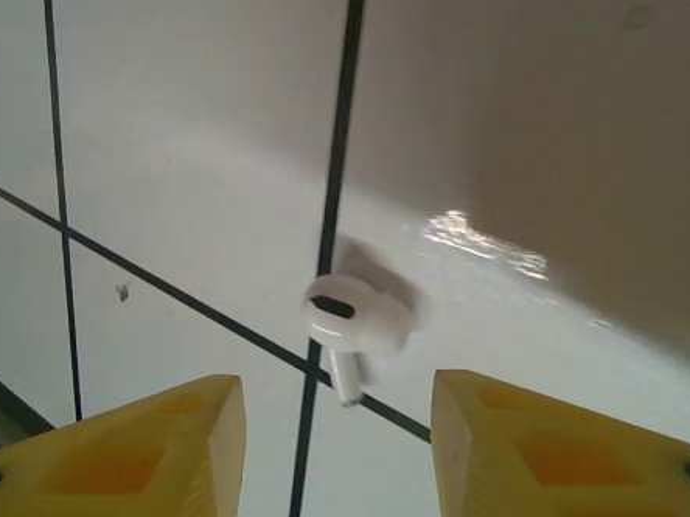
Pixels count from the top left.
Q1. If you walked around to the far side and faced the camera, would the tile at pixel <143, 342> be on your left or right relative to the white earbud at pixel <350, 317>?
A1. right

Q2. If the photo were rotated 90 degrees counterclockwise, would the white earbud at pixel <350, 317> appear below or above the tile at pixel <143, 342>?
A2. above

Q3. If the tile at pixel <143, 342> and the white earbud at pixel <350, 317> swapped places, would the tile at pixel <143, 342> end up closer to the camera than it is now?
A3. yes

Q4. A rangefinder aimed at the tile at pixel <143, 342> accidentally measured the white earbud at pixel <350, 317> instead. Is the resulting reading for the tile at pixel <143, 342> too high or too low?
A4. too low

